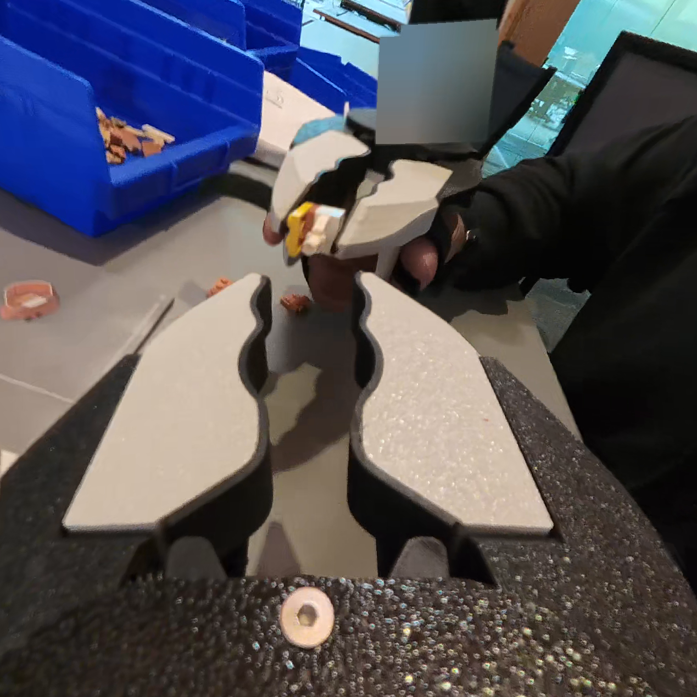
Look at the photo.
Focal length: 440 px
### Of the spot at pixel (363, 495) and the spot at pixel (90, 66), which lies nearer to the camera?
the spot at pixel (363, 495)

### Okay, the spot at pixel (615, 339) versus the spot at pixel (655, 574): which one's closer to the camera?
the spot at pixel (655, 574)

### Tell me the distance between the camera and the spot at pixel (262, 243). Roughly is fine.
35 cm

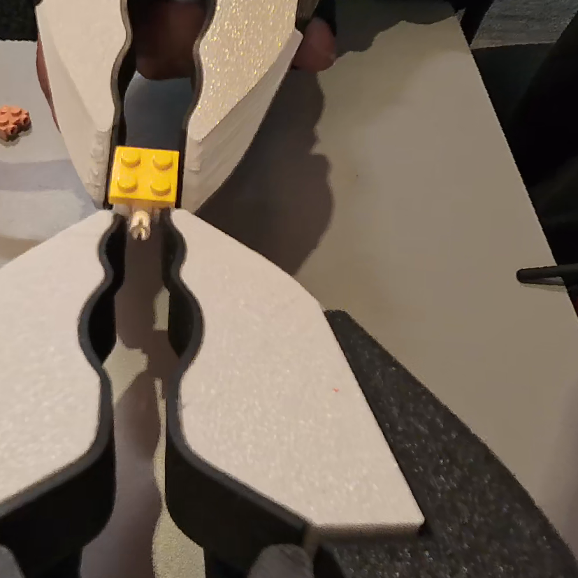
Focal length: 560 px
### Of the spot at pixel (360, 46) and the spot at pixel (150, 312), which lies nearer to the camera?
the spot at pixel (150, 312)

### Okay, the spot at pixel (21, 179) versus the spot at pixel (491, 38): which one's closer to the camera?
the spot at pixel (21, 179)

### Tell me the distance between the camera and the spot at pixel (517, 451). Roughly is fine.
19 cm

